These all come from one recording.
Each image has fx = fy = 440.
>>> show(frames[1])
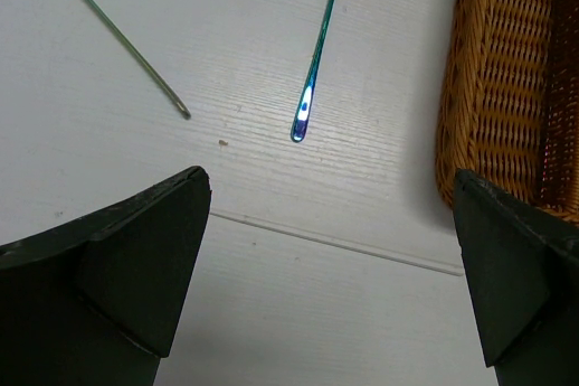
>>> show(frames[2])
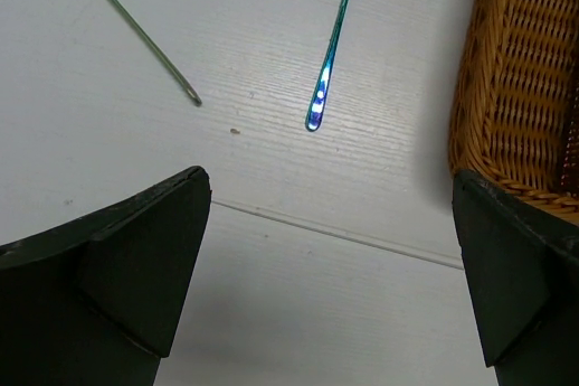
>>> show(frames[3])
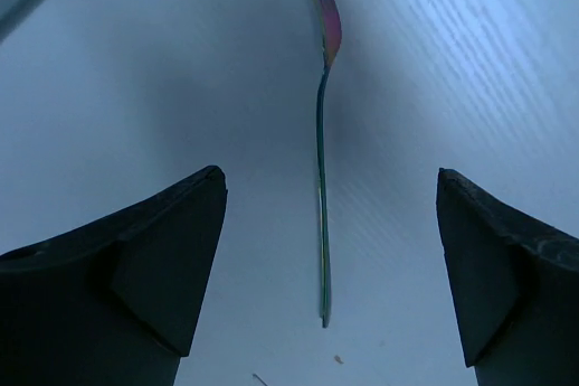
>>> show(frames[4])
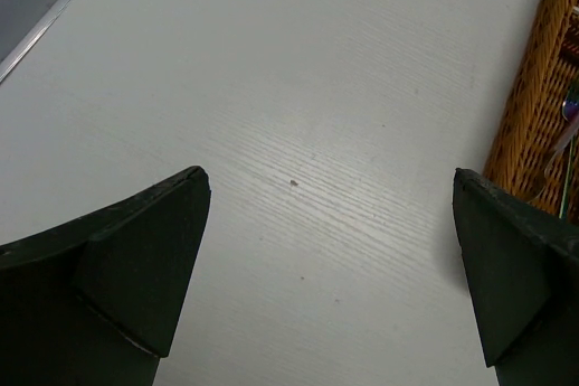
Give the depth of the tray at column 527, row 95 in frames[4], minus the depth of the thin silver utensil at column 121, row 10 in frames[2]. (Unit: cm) 8 cm.
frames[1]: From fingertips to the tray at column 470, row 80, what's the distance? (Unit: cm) Around 20 cm.
